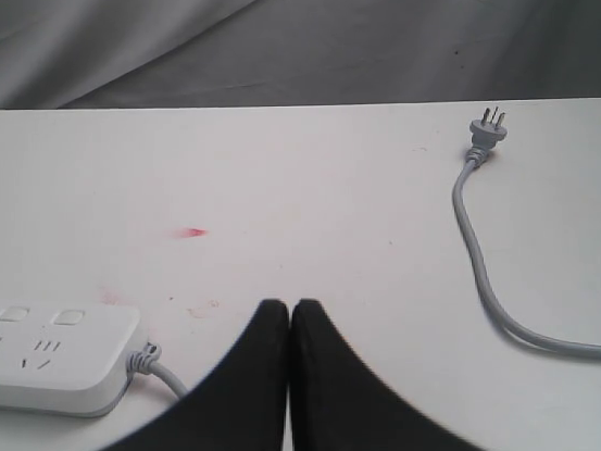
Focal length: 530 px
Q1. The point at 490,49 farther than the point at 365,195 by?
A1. 657 mm

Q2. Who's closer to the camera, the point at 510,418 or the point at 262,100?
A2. the point at 510,418

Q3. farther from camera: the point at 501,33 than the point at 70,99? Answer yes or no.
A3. no

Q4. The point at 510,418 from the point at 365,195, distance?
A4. 244 mm

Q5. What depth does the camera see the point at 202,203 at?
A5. 511 mm

